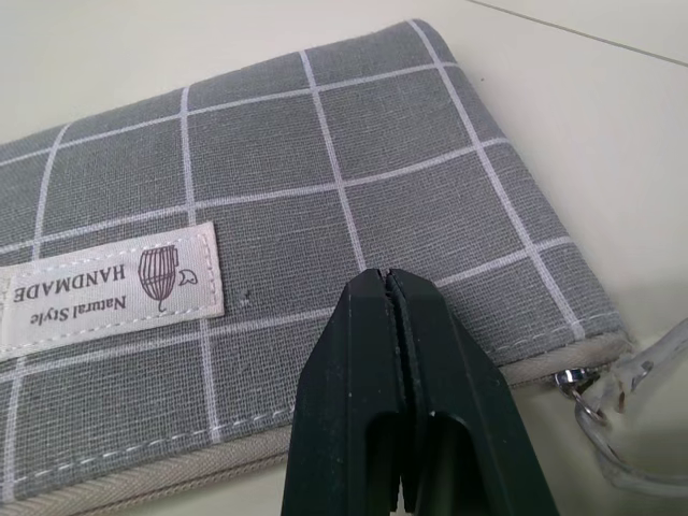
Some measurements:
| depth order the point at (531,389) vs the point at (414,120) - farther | the point at (414,120) |
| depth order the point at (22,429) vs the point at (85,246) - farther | the point at (85,246) |
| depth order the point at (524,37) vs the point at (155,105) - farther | the point at (524,37) |
